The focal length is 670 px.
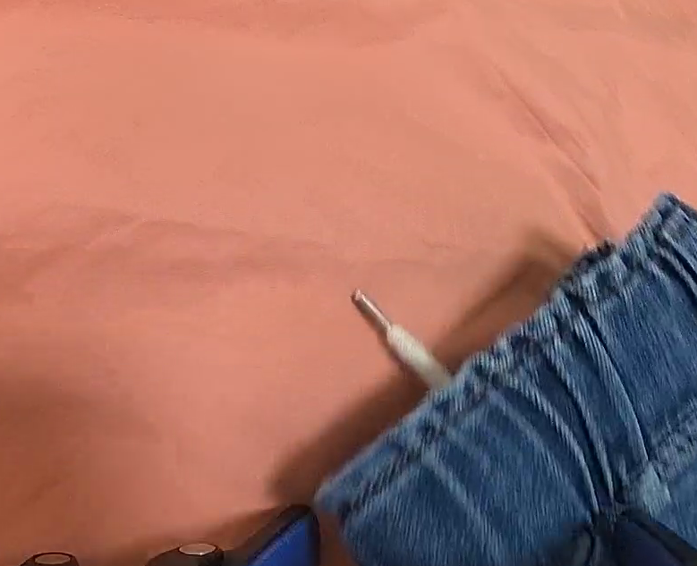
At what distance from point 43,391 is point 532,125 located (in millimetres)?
178

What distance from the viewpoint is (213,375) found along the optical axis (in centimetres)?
12.8

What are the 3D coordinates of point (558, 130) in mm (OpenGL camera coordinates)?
(74, 56, -229)

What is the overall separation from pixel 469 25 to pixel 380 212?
105 mm

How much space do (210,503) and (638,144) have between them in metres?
0.228

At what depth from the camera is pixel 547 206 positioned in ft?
0.670

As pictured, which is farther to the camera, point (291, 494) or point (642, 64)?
point (642, 64)

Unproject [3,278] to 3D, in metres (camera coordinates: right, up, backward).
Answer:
(-0.066, 0.003, -0.115)

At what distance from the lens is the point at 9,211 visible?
121mm

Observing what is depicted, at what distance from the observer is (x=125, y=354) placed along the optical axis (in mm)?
122

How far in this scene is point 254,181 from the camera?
0.154 meters

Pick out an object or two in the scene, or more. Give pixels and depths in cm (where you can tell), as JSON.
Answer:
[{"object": "gathered waistband", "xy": [605, 390]}, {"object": "orange sheet", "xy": [193, 77], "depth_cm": 15.9}]

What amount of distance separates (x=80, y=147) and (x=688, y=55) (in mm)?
363

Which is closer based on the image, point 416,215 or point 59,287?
point 59,287

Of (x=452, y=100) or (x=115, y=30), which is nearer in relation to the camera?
(x=115, y=30)

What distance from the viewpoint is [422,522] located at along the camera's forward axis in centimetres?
12.7

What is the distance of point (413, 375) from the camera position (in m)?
0.151

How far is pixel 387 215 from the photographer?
0.169 meters
